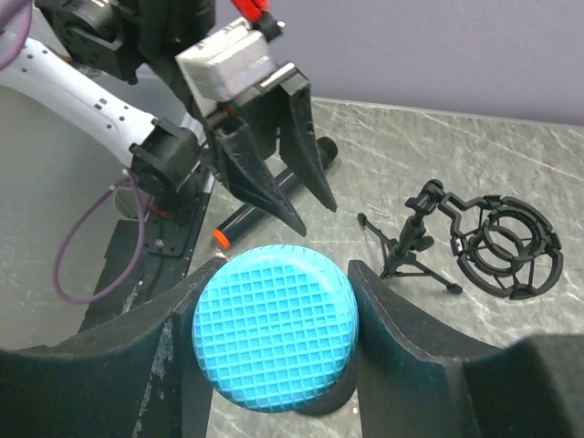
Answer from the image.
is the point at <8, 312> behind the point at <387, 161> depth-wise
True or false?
False.
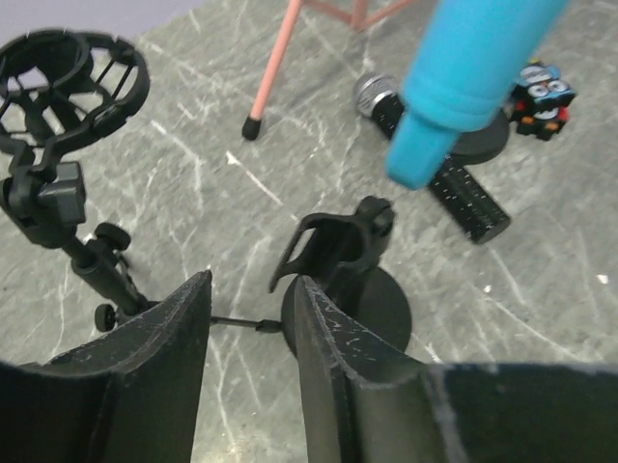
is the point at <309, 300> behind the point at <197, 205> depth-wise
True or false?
False.
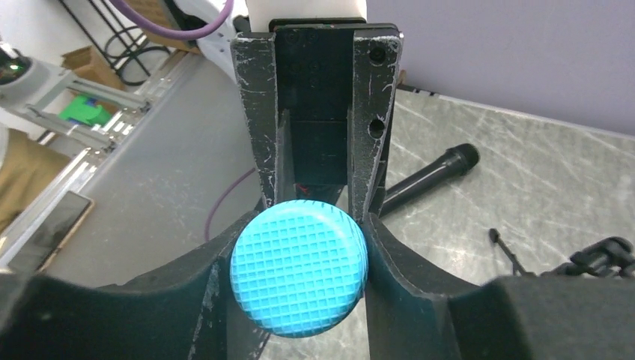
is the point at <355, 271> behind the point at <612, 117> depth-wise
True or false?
False.
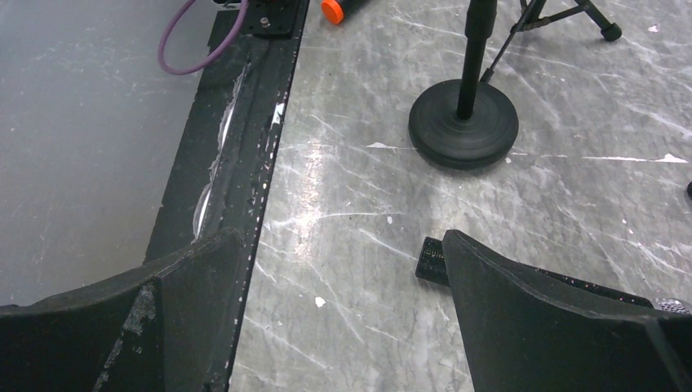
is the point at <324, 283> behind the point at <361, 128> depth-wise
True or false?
False.
